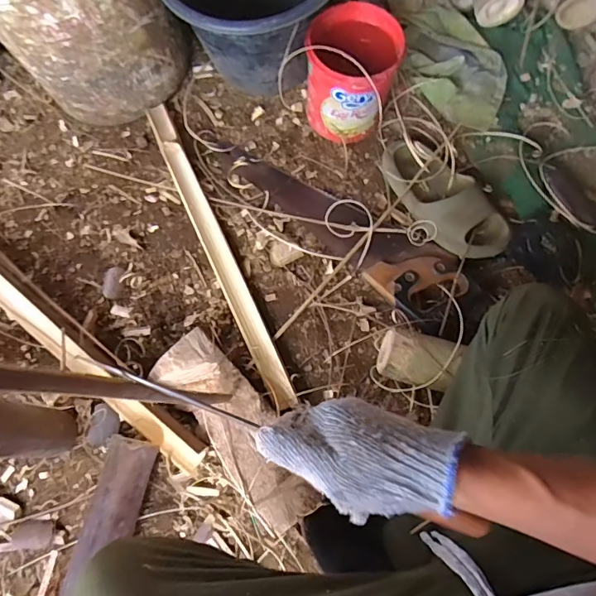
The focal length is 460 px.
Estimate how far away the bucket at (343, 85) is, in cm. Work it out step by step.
Opposite edges: (354, 1), (354, 142)
Physical span ≈ 22.6 cm
Span in pixels = 142 - 1 = 141 px
Depth = focal length * physical span / span in pixels = 460 * 22.6 / 141 = 73.7 cm
